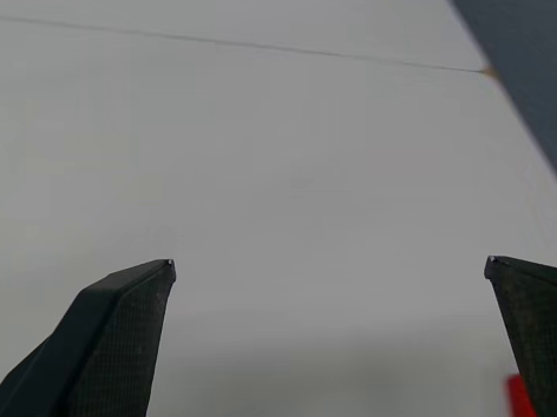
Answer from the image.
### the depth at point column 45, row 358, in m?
The camera is 0.062 m from point column 45, row 358.

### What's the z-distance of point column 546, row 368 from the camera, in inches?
Maybe 3.1 in.

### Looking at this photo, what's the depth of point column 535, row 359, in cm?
Its depth is about 8.2 cm.

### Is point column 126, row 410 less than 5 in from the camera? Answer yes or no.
Yes.

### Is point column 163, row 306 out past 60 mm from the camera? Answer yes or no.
Yes.

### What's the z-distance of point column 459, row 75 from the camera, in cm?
Around 30.9 cm.

